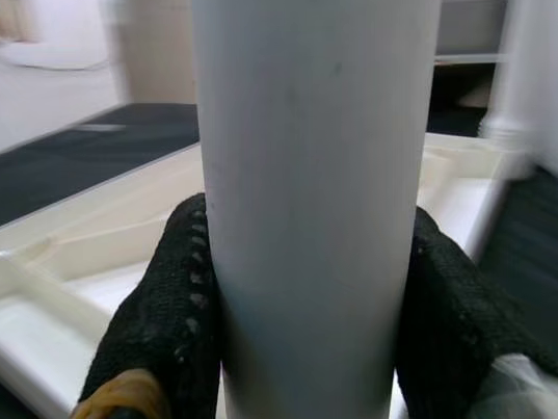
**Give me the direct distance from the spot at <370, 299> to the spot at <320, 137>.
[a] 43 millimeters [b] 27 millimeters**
[b]

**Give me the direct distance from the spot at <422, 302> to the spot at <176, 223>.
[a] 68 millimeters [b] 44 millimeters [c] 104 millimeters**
[b]

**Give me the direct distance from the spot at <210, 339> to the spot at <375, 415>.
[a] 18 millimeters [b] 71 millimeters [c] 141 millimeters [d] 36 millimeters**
[d]

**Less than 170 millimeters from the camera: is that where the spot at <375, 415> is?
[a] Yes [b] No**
[a]

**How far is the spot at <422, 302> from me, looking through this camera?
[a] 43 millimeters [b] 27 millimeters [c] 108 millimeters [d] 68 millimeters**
[d]

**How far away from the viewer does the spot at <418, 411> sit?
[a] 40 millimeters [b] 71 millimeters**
[b]

